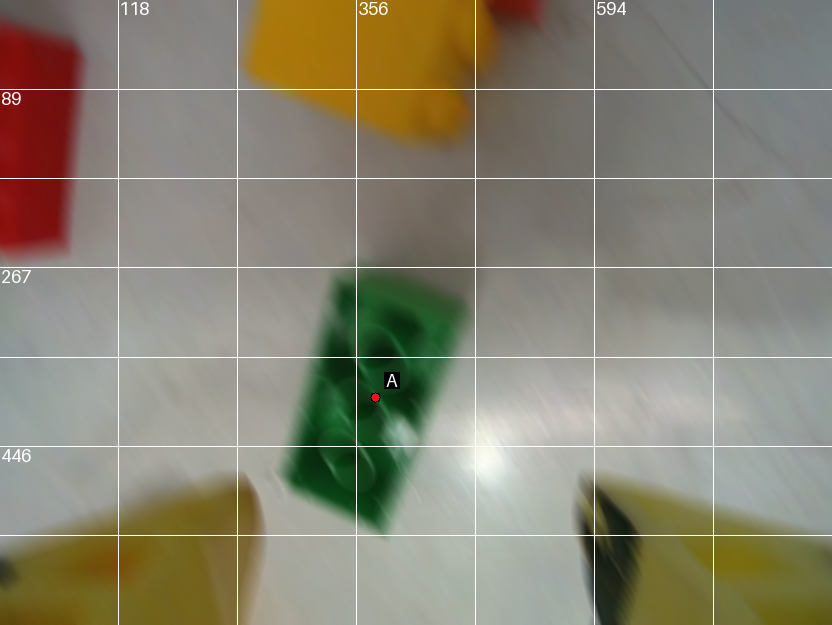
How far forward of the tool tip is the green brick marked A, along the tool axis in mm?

Around 39mm forward.

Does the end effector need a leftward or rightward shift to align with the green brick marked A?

Left.

